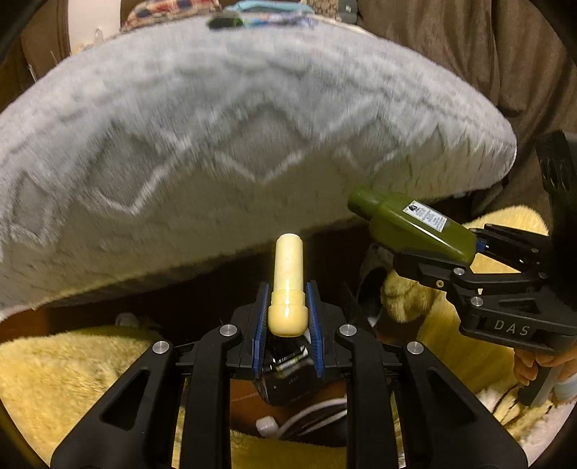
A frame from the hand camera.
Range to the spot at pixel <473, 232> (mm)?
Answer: Roughly 132 mm from the viewpoint.
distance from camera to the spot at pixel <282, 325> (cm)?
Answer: Approximately 9.8 cm.
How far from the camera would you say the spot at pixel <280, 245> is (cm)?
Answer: It's 12.9 cm away.
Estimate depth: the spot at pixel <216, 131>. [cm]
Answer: I'd estimate 12.3 cm.
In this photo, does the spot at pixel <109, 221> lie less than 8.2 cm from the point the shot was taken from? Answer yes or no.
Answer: no
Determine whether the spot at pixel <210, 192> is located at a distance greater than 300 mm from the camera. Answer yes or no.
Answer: no
